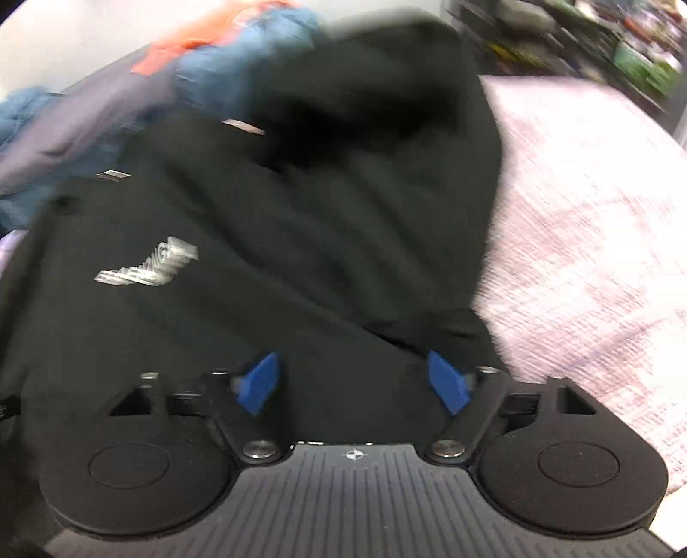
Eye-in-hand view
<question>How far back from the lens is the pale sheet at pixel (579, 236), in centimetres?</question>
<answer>14.0 centimetres</answer>
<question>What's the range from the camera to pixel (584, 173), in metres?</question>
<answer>0.159 metres</answer>
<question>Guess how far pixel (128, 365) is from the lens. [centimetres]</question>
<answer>12.5 centimetres</answer>
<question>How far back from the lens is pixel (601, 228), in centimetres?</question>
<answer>13.8 centimetres</answer>
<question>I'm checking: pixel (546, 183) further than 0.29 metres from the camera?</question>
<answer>Nope</answer>
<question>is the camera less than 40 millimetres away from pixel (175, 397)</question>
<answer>Nope</answer>
